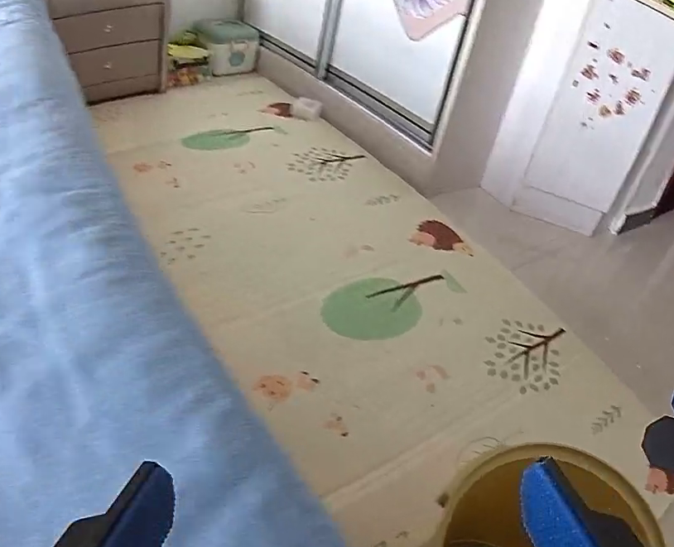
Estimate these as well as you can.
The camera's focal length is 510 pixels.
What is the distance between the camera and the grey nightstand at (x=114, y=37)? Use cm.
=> 143.1 centimeters
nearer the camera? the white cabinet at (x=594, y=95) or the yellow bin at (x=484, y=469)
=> the yellow bin
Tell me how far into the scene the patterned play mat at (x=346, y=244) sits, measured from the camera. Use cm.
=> 115.5 centimeters
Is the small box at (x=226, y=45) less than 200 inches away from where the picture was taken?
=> yes
